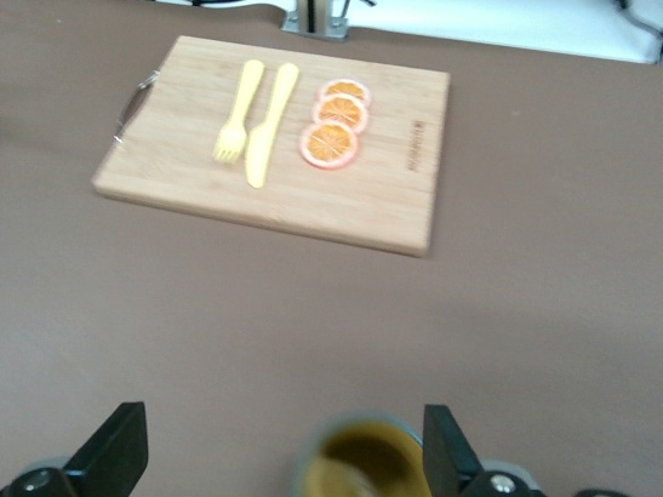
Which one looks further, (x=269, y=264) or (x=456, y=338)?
(x=269, y=264)

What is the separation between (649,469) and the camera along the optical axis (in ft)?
1.139

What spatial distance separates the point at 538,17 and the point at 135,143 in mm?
538

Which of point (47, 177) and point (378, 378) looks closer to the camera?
point (378, 378)

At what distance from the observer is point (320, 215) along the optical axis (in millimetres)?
438

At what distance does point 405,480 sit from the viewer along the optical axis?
26.3cm

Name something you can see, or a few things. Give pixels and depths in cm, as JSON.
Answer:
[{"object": "cup", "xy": [365, 483], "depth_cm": 26.9}]

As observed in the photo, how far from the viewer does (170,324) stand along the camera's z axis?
1.299ft

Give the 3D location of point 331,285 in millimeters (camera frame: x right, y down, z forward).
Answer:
(0, 33, 417)

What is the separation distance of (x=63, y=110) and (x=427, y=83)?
1.357 ft

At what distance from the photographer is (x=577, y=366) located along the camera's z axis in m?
0.385

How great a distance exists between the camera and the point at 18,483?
0.329ft

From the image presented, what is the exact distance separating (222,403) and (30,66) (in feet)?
1.607

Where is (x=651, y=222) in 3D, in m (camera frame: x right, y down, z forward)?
(0.305, -0.025, 0.457)

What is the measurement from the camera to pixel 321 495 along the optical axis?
26.5 cm

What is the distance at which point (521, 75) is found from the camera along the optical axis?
1.834ft

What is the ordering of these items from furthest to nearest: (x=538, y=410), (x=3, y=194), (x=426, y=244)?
(x=3, y=194) → (x=426, y=244) → (x=538, y=410)

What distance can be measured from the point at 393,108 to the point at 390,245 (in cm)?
16.8
